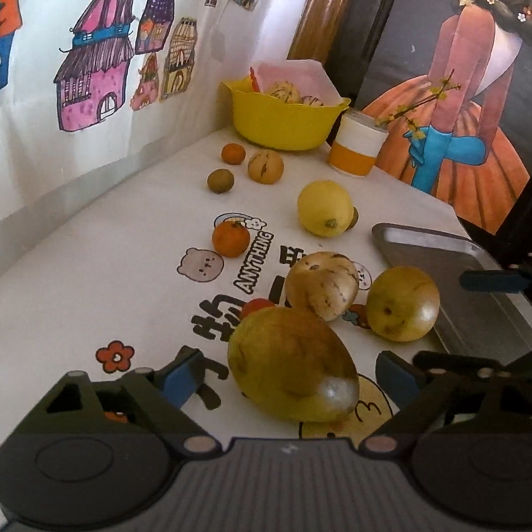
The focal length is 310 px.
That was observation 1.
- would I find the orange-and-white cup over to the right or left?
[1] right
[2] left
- 1
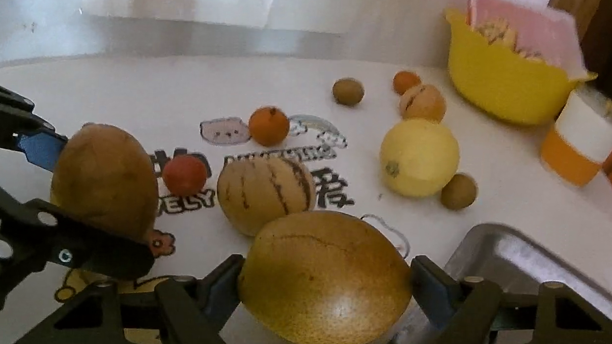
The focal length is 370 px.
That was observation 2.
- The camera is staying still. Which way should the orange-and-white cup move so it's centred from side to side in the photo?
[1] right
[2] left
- 2
